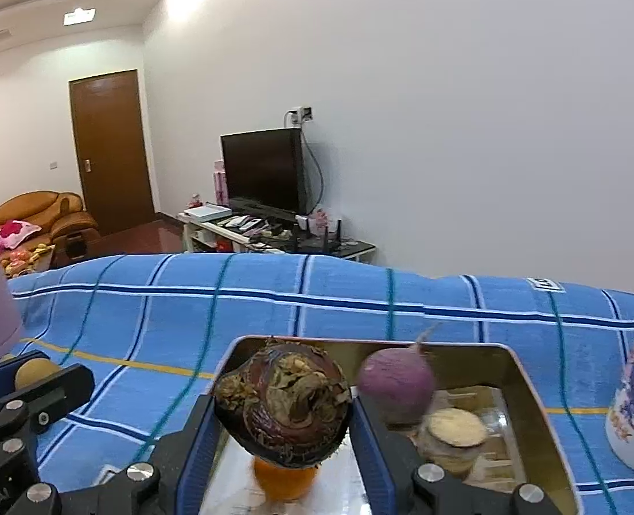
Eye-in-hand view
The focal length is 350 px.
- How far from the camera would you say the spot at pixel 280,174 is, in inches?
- Looks like 71.0 inches.
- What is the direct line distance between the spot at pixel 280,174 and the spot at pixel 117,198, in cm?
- roughly 307.8 centimeters
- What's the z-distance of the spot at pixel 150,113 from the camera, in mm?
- Looks like 3733 millimeters.
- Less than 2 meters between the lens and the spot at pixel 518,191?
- Yep
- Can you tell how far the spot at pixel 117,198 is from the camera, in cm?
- Depth: 386.5 centimeters.
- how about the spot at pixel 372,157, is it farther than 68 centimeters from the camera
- Yep
